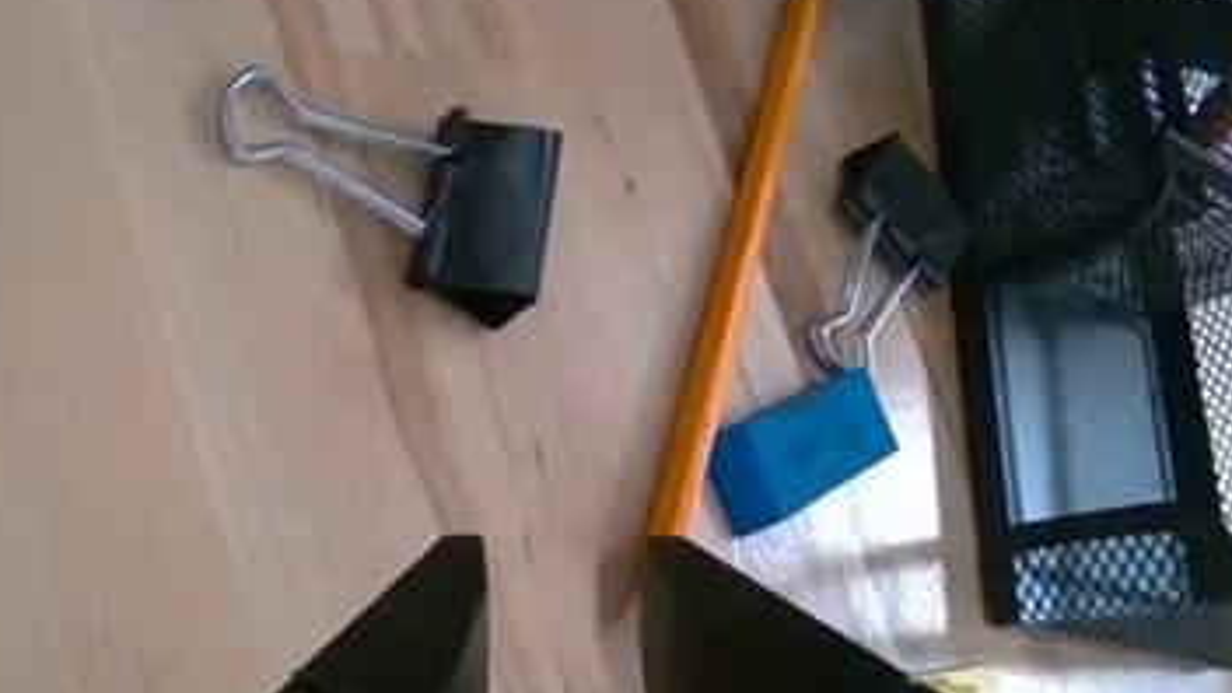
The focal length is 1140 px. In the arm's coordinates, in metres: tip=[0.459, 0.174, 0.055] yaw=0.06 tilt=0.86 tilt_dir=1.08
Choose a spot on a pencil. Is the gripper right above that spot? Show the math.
Pencil: pixel (740, 243)
Going straight down, the gripper lands at: (317, 644)
Gap right in the image ≈ 0.087 m
Gap up in the image ≈ 0.085 m
Image right, in the arm's axes = (cos(yaw), sin(yaw)) = (cos(0.06), sin(0.06)) = (0.998, 0.060)
Image up, in the arm's axes = (-sin(yaw), cos(yaw)) = (-0.060, 0.998)
Move = gap right * image right + gap up * image up = 0.087 * (0.998, 0.060) + 0.085 * (-0.060, 0.998) = (0.082, 0.090) m
Target = tip + move = (0.459, 0.174) + (0.082, 0.090) = (0.541, 0.264) m
Length of the move = sqrt(0.082^2 + 0.090^2) = 0.122 m
Lined up (within 0.02 m)? 0.122 >= 0.02, so no
